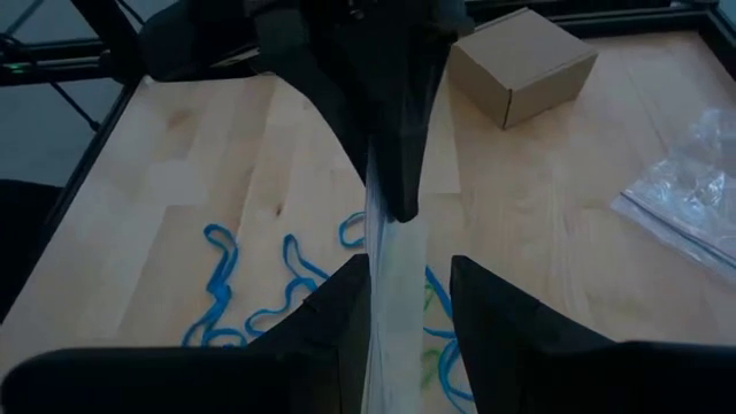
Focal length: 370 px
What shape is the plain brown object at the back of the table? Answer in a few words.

A rectangular box shape

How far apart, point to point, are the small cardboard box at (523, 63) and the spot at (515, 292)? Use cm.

Around 35.4 centimetres.

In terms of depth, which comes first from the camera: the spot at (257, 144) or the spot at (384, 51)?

Should be the spot at (384, 51).

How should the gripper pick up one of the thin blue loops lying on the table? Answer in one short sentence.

Pinch one strand gently between the fingertips and lift it slowly so it doesn't snag.

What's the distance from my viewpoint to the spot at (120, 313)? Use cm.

The spot at (120, 313) sits about 32.8 centimetres away.

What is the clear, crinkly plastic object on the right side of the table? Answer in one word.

Bag

